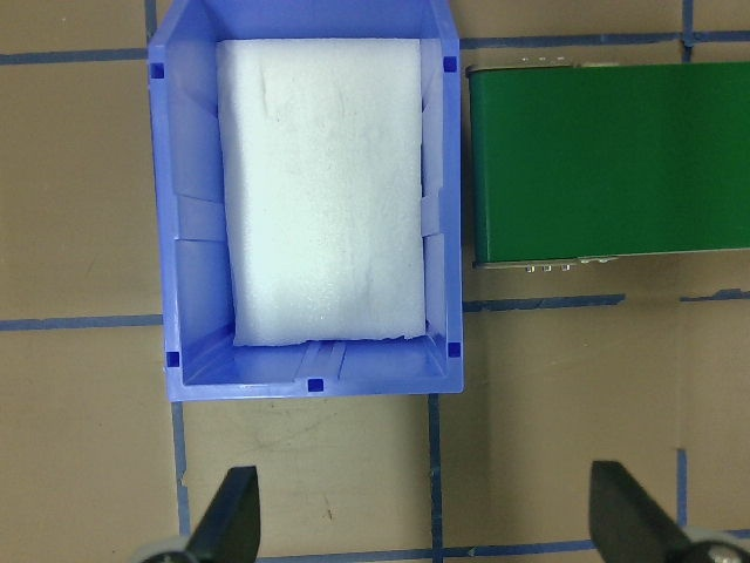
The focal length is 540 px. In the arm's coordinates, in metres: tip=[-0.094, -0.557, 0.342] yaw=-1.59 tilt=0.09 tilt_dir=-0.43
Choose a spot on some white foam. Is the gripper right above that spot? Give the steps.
White foam: at (321, 114)
Spot straight below the gripper: (382, 339)
Gap right in the image ≈ -0.048 m
Gap up in the image ≈ 0.194 m
Image right, in the arm's axes = (cos(yaw), sin(yaw)) = (cos(-1.59), sin(-1.59)) = (-0.019, -1.000)
Image up, in the arm's axes = (-sin(yaw), cos(yaw)) = (1.000, -0.019)
Move = gap right × image right + gap up × image up = -0.048 × (-0.019, -1.000) + 0.194 × (1.000, -0.019) = (0.195, 0.044) m
Goal = tip + move = (-0.094, -0.557) + (0.195, 0.044) = (0.101, -0.513) m
Distance to move = √(0.195² + 0.044²) = 0.200 m
Lined up (within 0.02 m)? 0.200 ≥ 0.02, so no
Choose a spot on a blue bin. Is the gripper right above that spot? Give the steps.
Blue bin: at (206, 368)
Spot straight below the gripper: (382, 339)
Gap right in the image ≈ -0.134 m
Gap up in the image ≈ -0.010 m
Image right, in the arm's axes = (cos(yaw), sin(yaw)) = (cos(-1.59), sin(-1.59)) = (-0.019, -1.000)
Image up, in the arm's axes = (-sin(yaw), cos(yaw)) = (1.000, -0.019)
Move = gap right × image right + gap up × image up = -0.134 × (-0.019, -1.000) + (-0.010) × (1.000, -0.019) = (-0.007, 0.134) m
Goal = tip + move = (-0.094, -0.557) + (-0.007, 0.134) = (-0.101, -0.423) m
Distance to move = √((-0.007)² + 0.134²) = 0.134 m
Lined up (within 0.02 m)? 0.134 ≥ 0.02, so no
